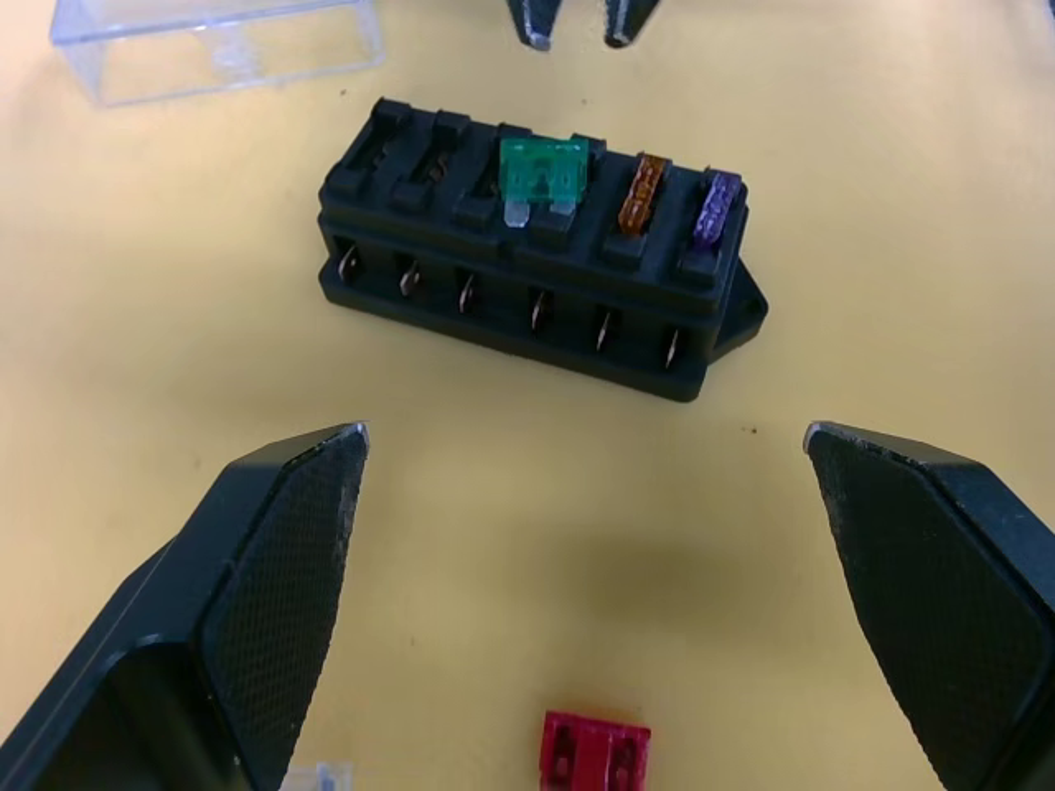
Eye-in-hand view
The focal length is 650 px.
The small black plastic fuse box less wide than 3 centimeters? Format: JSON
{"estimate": false}
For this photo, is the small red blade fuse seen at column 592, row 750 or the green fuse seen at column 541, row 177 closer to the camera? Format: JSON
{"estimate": "small red blade fuse"}
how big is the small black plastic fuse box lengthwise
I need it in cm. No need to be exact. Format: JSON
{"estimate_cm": 10}
